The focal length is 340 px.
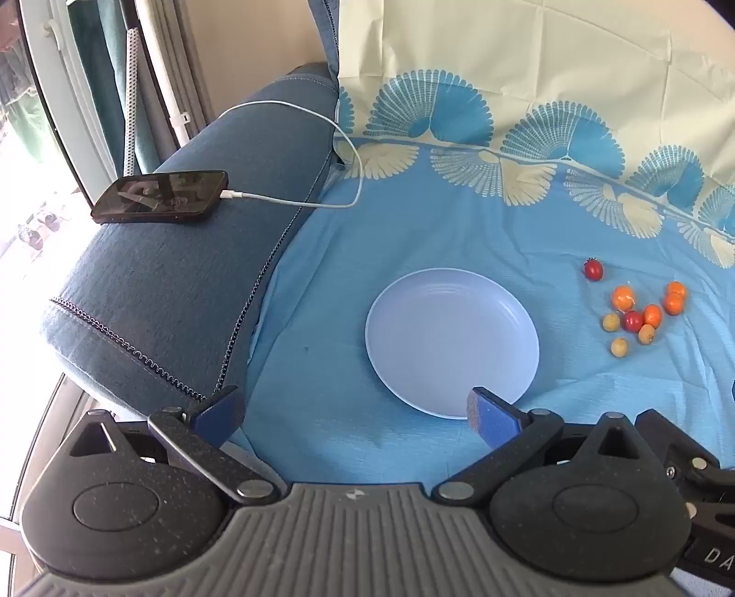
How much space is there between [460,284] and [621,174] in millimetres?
482

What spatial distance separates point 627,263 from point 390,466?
498mm

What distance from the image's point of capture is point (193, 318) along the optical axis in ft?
0.931

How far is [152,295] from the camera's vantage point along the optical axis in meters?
0.258

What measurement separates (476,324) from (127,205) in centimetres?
41.7

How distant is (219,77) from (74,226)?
726 mm

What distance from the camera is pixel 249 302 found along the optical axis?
381 millimetres

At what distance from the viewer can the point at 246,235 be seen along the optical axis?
0.360m

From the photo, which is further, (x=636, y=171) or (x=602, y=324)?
(x=636, y=171)

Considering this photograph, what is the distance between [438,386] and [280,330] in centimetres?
19.2

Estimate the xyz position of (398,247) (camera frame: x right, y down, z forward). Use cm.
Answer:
(5.7, -8.3, 47.5)

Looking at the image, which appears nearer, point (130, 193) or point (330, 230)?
point (130, 193)

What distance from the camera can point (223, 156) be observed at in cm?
37.4

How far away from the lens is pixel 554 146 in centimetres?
55.5

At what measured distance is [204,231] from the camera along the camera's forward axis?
30.9 centimetres

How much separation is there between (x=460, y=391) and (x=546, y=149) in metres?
0.542

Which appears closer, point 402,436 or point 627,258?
point 402,436

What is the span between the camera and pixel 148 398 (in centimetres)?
23.5

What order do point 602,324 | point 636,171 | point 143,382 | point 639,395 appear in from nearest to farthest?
1. point 143,382
2. point 639,395
3. point 602,324
4. point 636,171

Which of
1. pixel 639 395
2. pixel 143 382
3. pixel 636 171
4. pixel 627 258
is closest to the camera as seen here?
pixel 143 382

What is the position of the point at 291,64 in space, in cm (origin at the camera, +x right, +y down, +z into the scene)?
(-17.8, -64.8, 73.5)

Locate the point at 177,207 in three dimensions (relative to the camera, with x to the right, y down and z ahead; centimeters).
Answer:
(-17.8, -9.8, 29.3)

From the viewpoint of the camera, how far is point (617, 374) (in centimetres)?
31.5
